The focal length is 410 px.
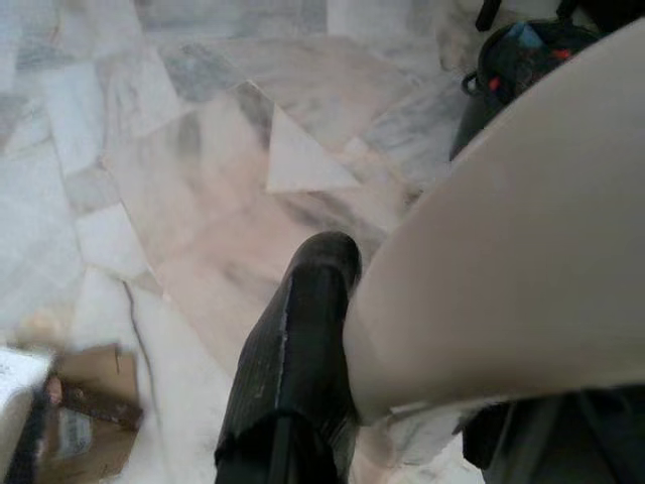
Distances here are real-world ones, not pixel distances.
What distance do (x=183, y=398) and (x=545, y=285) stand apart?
29.59 inches

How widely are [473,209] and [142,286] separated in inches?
32.58

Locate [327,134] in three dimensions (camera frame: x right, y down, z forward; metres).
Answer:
(0.007, -0.239, 0.945)

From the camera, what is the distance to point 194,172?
898 millimetres

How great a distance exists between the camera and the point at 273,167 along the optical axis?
0.905 metres

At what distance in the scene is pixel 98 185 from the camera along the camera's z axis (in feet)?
2.896

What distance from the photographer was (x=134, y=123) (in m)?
0.951

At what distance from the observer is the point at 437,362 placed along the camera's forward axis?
7.8 cm

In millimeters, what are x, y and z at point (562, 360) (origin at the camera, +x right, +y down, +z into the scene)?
(37, 19, 63)

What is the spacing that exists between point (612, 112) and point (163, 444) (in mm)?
776

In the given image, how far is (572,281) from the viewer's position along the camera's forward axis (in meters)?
0.058

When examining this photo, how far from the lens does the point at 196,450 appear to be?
668 millimetres

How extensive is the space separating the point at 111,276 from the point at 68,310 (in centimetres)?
9.6

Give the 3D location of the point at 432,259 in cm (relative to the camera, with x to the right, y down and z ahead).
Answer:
(2.0, 0.4, 7.3)

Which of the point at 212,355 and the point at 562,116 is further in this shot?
the point at 212,355

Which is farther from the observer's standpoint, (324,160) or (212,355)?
(324,160)

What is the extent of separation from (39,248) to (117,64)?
510mm

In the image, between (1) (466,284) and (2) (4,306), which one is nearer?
(1) (466,284)

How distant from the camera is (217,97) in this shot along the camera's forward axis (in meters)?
0.988

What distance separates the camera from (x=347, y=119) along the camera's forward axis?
96.4 centimetres

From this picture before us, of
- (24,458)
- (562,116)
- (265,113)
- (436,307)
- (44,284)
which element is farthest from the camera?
(265,113)

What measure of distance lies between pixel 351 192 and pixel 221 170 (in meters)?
0.292

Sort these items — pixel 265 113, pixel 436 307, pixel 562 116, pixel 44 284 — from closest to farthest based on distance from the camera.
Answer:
pixel 562 116 → pixel 436 307 → pixel 44 284 → pixel 265 113
